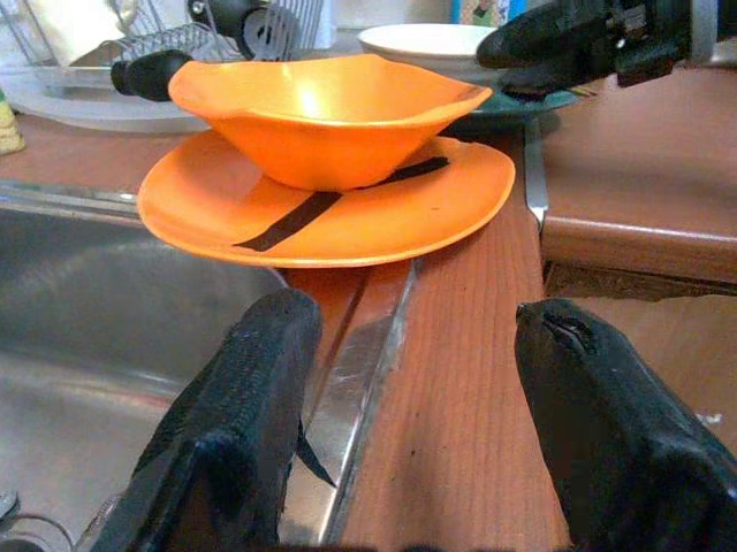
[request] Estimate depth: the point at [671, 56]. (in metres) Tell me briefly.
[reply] Looks like 0.241 metres.
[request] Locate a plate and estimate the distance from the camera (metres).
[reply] [335, 212], 0.269 metres
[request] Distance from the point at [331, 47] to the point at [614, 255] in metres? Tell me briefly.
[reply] Roughly 0.511 metres in a straight line.
